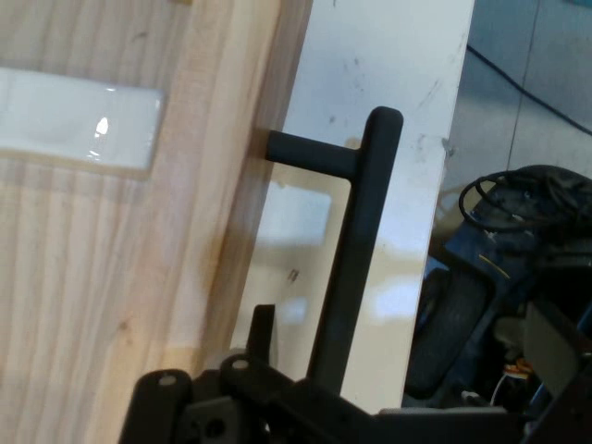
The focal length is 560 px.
Q: depth from camera for the handle at (356,251)
Measure in inches. Digits only.
A: 8.9
Q: depth from camera for the white block at (79,121)
Measure in inches. Digits only.
A: 10.8
Q: depth from camera for the point at (388,404)
Measure in inches. Digits only.
A: 11.7
Q: depth from camera for the point at (299,223)
Measure in inches. Digits only.
A: 12.1
Q: depth from camera for the point at (311,313)
Measure in inches. Digits only.
A: 11.9
